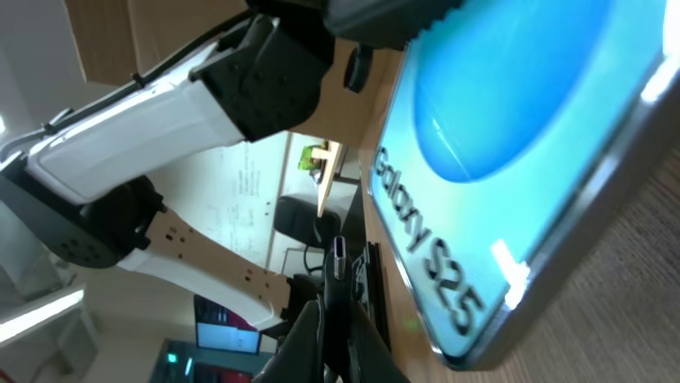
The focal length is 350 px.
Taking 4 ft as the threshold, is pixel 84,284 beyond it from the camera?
yes

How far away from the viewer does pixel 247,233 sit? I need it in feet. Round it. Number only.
10

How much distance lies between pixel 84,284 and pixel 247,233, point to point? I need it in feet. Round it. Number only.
4

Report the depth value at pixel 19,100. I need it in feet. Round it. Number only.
7

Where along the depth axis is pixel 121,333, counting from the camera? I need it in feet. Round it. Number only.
11

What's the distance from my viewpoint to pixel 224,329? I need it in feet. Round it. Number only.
5

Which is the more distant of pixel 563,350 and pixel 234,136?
pixel 234,136

